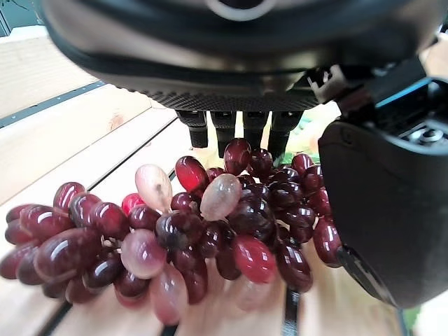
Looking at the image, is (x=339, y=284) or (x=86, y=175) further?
(x=86, y=175)

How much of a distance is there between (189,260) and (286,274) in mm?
51

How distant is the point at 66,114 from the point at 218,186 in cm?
26.0

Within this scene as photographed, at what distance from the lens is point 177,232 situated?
0.350 feet

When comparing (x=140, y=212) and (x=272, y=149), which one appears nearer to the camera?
(x=140, y=212)

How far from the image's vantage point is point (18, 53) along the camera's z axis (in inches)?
8.33

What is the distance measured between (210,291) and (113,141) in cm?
24.4

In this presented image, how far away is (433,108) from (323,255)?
88 mm

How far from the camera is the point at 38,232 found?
4.49 inches

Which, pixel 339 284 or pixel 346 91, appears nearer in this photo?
pixel 346 91

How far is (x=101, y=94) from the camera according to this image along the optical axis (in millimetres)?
299

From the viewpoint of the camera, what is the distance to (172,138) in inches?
10.94

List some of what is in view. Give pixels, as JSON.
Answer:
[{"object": "red grapes", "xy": [209, 224]}]

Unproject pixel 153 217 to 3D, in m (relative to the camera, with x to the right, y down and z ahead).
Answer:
(-0.046, 0.024, 0.120)

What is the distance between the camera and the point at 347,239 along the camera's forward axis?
0.07 m

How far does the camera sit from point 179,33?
44 mm

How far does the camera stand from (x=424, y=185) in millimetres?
47

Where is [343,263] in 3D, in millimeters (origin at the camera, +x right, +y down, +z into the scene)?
(43, 34, 83)
